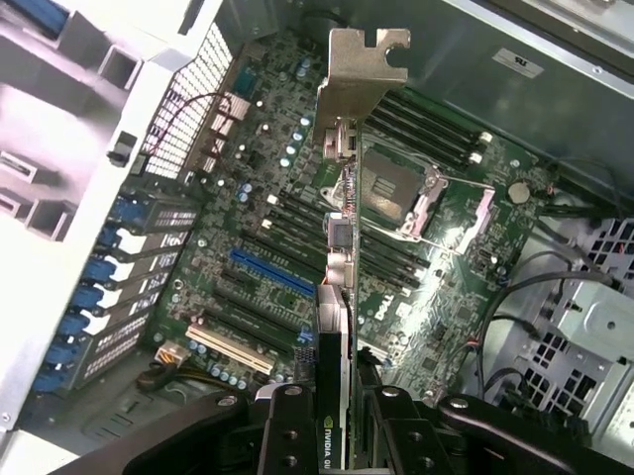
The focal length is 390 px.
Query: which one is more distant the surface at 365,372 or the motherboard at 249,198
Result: the motherboard at 249,198
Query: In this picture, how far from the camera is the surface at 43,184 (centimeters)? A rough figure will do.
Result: 37 centimeters
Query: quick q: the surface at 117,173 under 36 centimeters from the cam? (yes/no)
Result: yes
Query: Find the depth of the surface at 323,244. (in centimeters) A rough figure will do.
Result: 36 centimeters
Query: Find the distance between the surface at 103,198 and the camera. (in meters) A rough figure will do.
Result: 0.21 meters
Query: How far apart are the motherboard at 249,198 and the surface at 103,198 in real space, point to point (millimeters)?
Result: 159 millimeters
